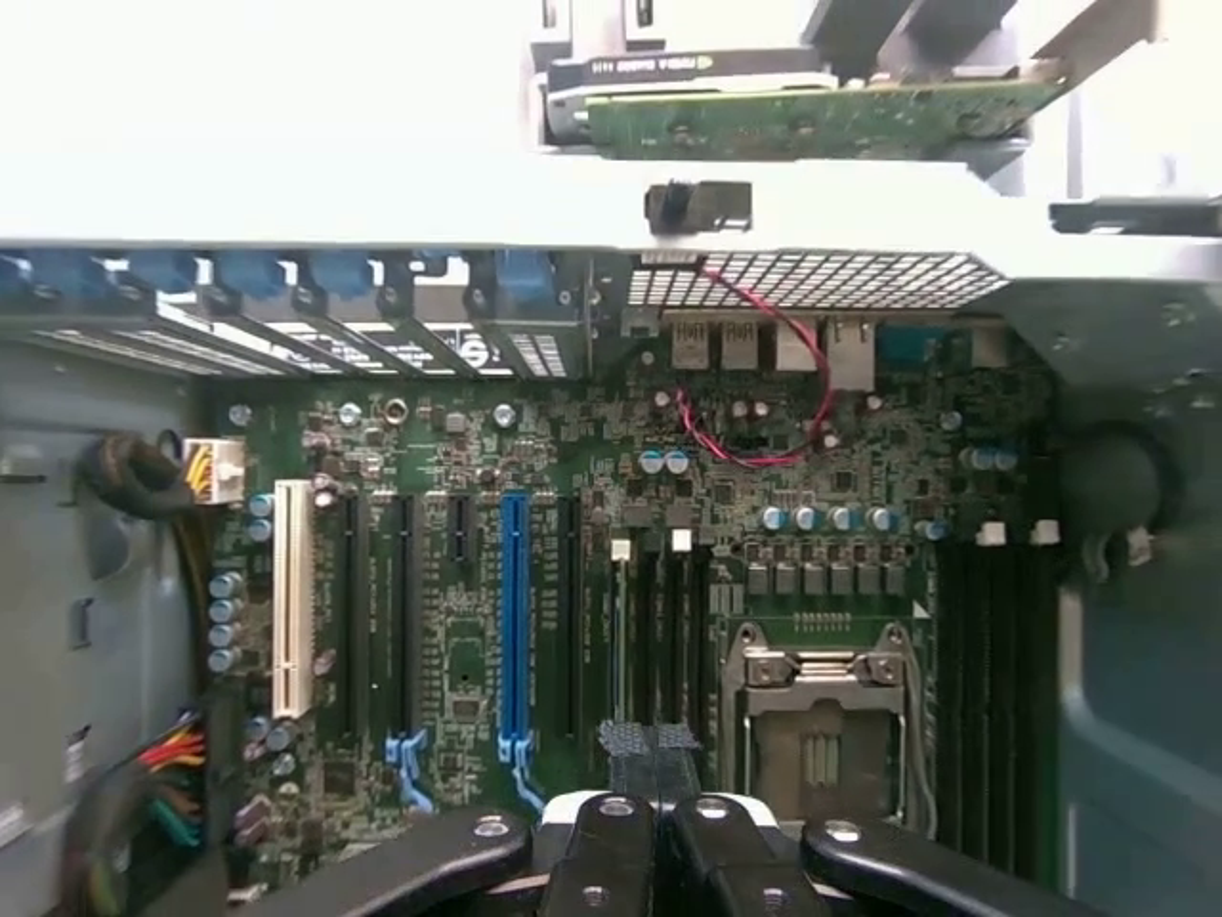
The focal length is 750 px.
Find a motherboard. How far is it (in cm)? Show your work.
Position in the image: (468, 574)
Edges: (213, 630), (936, 569)
Apparent size = √((936 - 213)² + (630 - 569)²) = 726 px
Real size ≈ 27.5 cm
Distance = focal length · real size / apparent size = 750 · 27.5 / 726 = 28.4 cm
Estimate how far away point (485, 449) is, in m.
0.289
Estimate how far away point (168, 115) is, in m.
0.295
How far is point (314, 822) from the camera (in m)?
0.285
